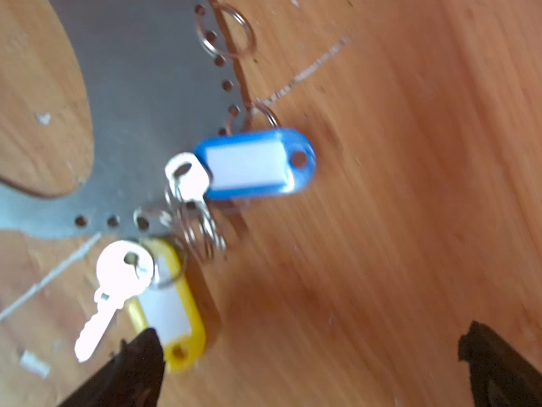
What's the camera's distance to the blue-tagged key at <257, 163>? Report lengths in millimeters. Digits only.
123
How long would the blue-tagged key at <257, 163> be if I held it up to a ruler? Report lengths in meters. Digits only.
0.042
